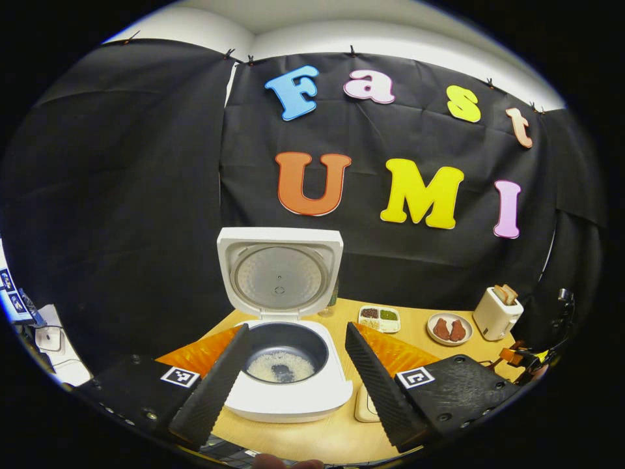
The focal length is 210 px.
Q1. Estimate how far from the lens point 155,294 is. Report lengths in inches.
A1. 25.1

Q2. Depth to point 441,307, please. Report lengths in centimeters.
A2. 79.3

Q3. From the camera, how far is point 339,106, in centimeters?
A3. 72.6

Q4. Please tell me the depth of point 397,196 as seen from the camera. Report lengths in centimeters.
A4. 76.6

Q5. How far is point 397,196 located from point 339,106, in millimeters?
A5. 499

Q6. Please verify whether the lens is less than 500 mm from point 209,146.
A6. No

